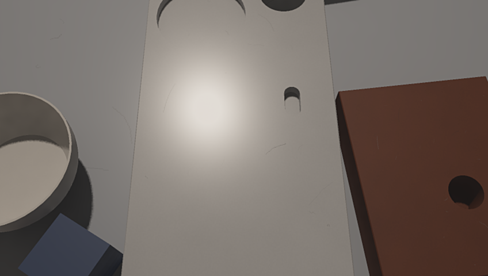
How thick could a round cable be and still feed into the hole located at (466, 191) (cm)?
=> 2.0 centimeters
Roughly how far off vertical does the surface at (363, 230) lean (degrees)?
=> 0 deg
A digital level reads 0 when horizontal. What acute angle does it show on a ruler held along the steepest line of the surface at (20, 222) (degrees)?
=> 88 deg
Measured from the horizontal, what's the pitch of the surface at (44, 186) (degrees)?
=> 0 deg
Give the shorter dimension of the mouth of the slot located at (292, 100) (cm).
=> 0.8 centimeters
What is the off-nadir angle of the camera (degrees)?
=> 25 deg
